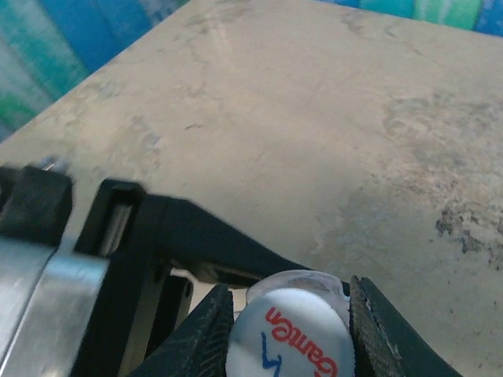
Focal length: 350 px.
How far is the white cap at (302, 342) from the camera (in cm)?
8.3
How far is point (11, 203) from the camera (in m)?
0.066
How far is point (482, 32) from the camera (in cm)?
51.3
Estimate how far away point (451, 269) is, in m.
0.313
